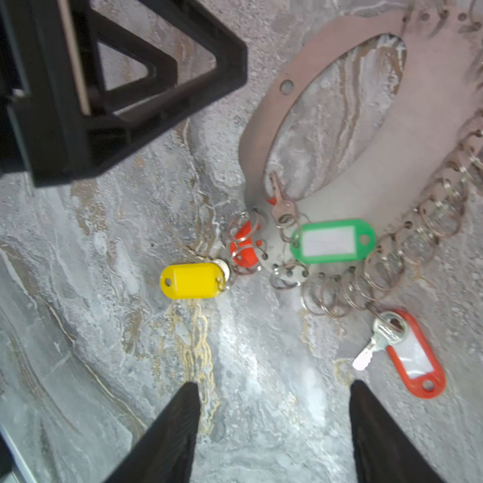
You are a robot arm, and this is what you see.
If you stood behind the lens, would the green tag at 336,241 be on your right compared to the yellow tag at 196,280?
Options: no | yes
yes
Moving a pointer rightward across the image, is the yellow tag at 196,280 reached after the green tag at 336,241?
Options: yes | no
no
